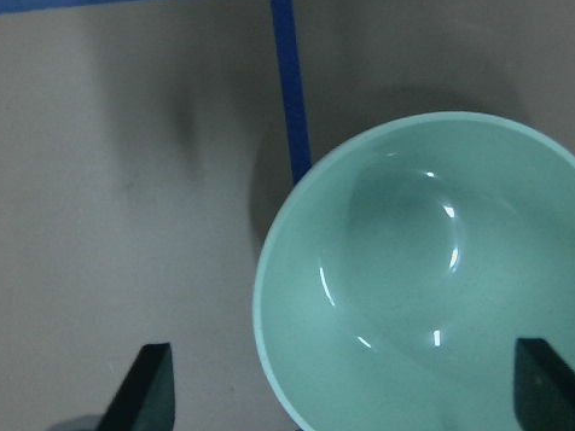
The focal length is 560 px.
Is the green bowl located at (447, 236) on the left or right of the gripper as seen in the photo? Reply in plain English. -> My answer: right.
How far ahead along the tool axis is the green bowl from the TCP? Reply in plain English. -> About 9.8 centimetres along the axis.
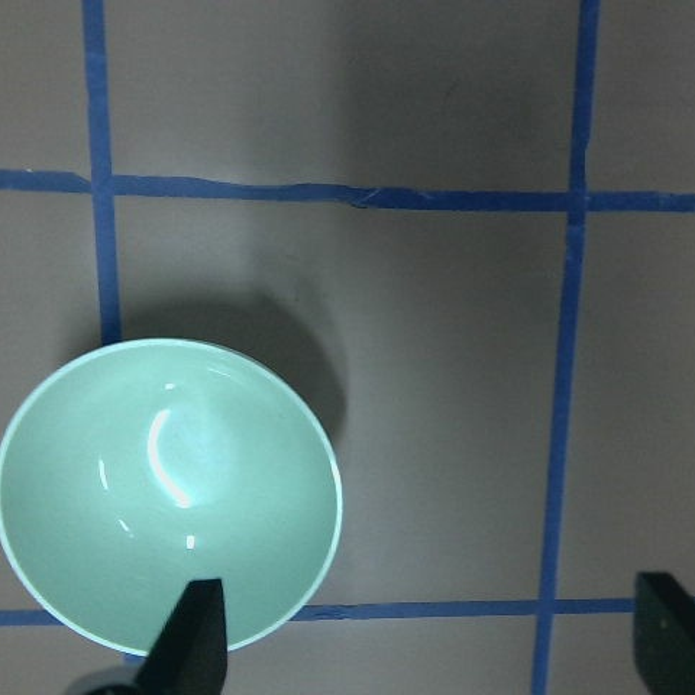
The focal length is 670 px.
Is the green bowl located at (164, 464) on the left or right of the gripper as seen in the photo? Reply in plain English. -> My answer: left.
How far ahead along the tool axis is the green bowl from the TCP? Reply in plain English. -> About 19.7 centimetres along the axis.
